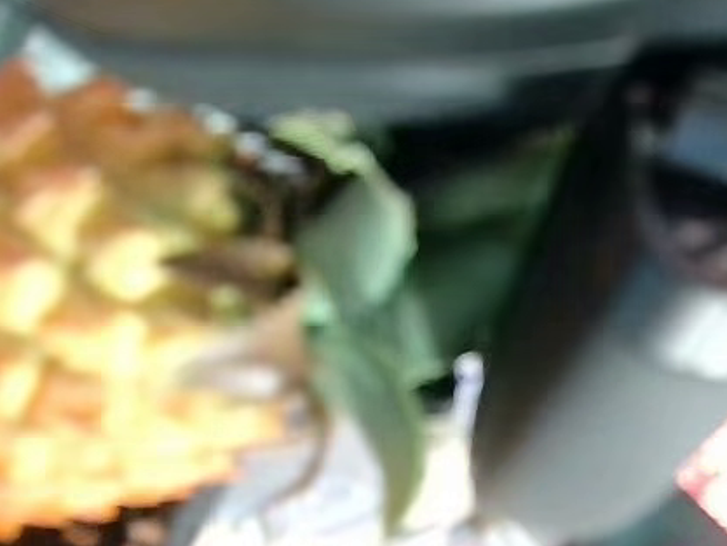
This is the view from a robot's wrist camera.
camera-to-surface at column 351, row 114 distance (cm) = 6.8
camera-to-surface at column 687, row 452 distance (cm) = 6.4
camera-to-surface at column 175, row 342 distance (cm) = 10.0
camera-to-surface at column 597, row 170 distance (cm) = 5.9
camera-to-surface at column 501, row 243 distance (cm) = 9.6
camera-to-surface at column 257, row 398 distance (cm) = 11.3
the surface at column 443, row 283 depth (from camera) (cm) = 10.2
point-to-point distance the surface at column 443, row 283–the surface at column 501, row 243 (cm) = 1.4
